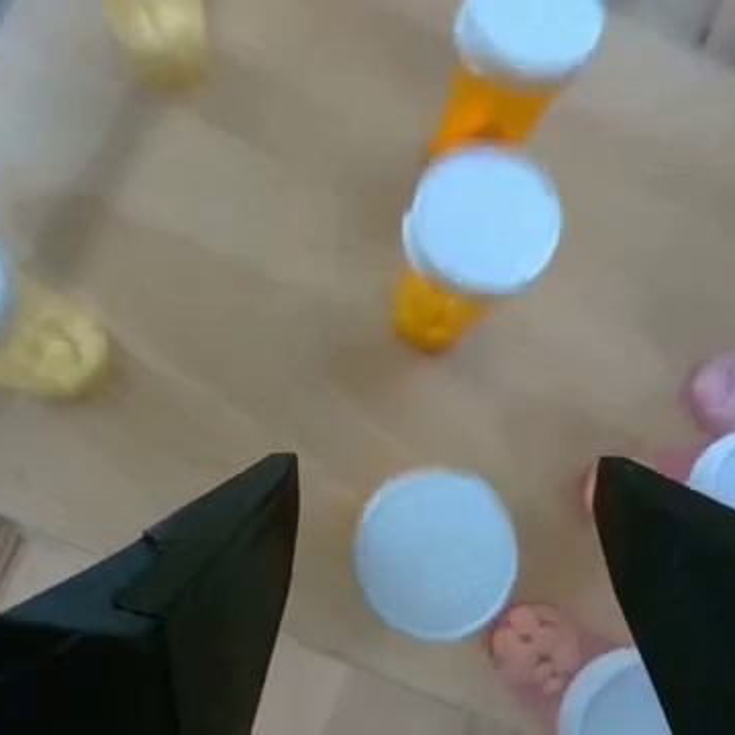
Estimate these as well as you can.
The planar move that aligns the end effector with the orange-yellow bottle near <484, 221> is 0.2 inches to the right and 1.6 inches up.
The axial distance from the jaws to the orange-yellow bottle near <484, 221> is 0.7 inches.
